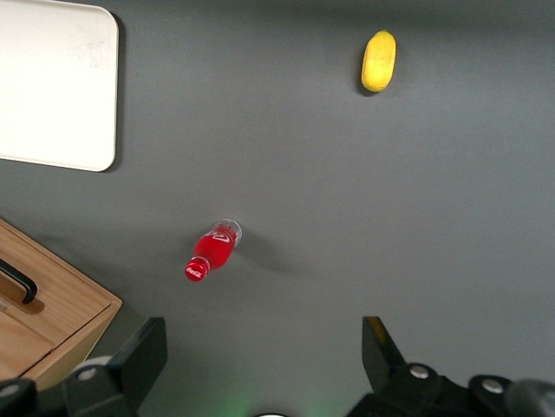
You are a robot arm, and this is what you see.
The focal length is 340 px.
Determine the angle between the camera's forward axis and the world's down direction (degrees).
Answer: 12°
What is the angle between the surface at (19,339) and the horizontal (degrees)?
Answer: 88°
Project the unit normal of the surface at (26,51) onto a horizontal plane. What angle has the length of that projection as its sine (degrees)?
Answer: 0°
